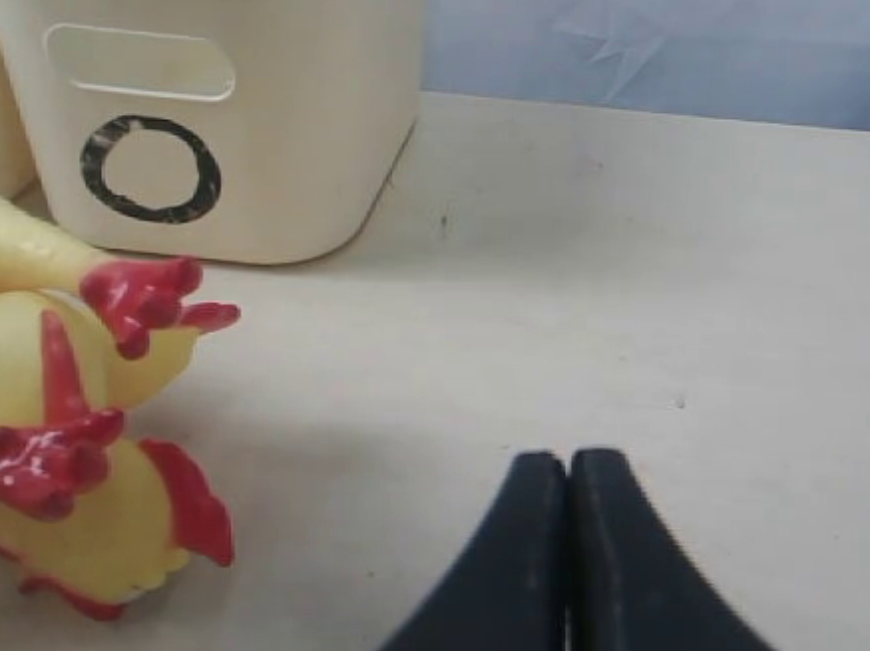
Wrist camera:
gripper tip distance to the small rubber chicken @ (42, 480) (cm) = 17
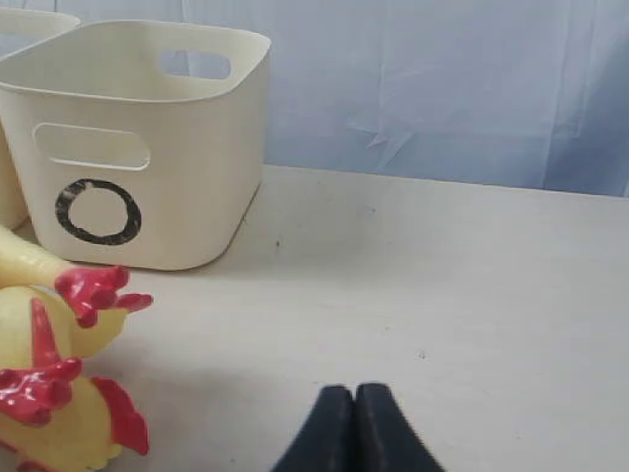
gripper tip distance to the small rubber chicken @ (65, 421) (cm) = 23
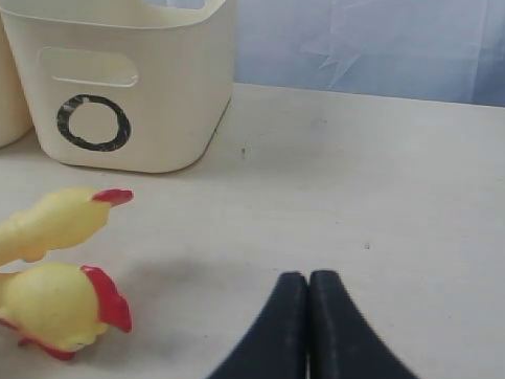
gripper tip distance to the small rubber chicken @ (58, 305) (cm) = 23
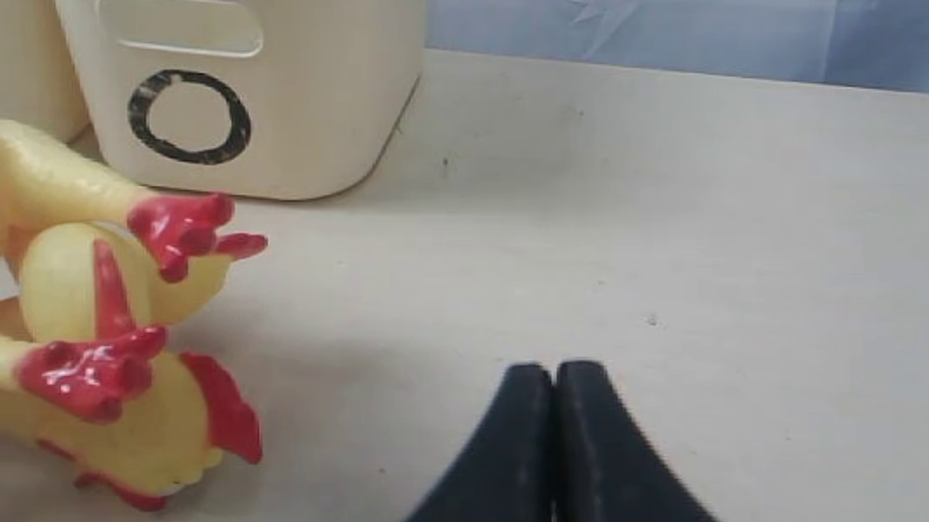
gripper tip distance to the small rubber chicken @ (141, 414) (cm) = 23
